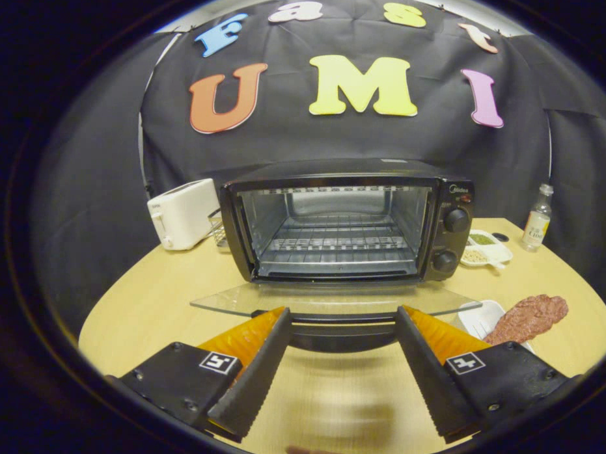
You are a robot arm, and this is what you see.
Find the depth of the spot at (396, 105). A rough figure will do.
roughly 50 centimetres
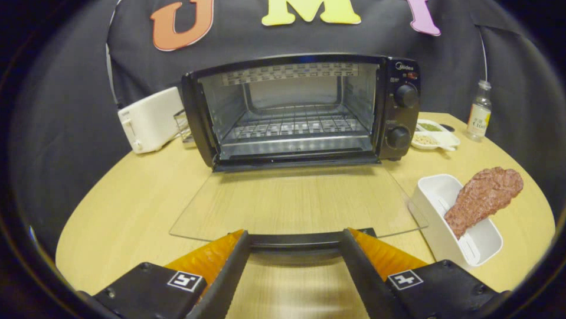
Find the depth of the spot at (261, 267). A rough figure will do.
roughly 16 centimetres
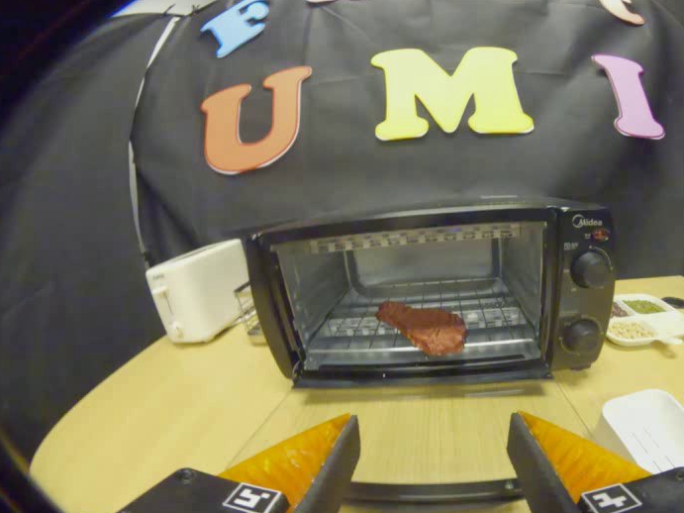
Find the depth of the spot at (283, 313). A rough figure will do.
roughly 31 centimetres
